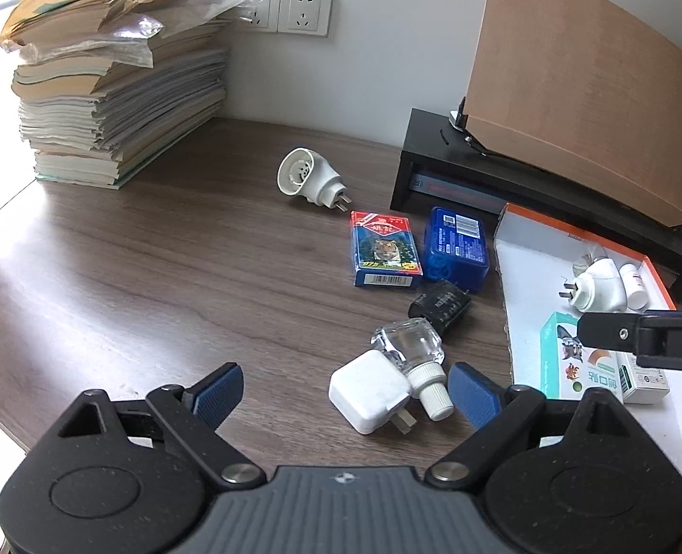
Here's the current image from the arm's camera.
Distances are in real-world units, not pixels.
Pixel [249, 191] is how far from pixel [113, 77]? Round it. I'd say 23 centimetres.
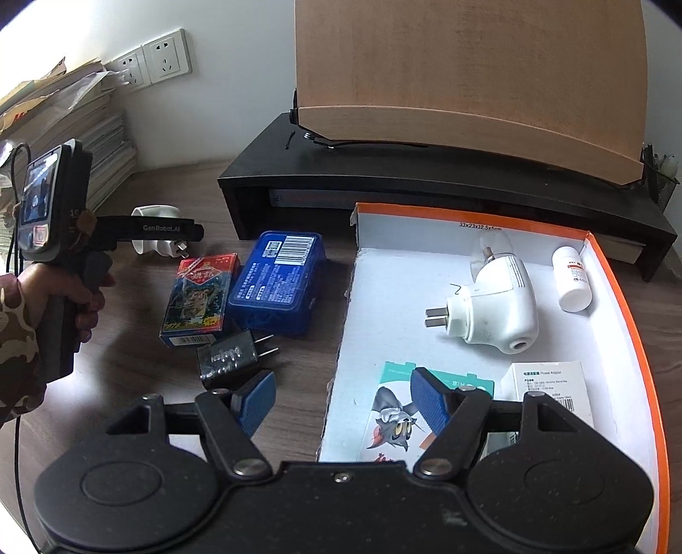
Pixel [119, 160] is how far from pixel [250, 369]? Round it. I'd say 53 centimetres.
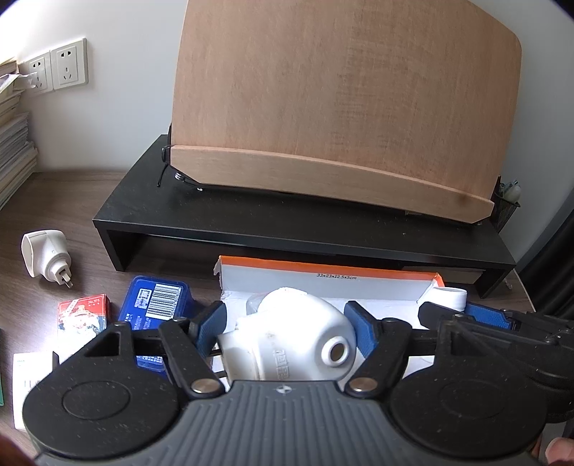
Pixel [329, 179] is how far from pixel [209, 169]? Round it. I'd say 11 centimetres.
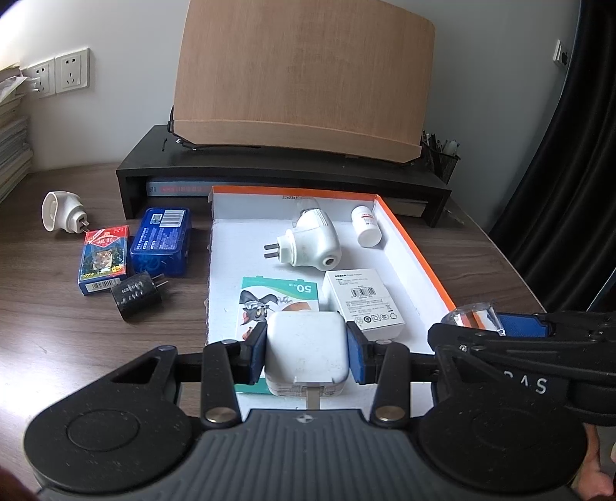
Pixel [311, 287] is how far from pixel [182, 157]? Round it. I'd say 24 centimetres.
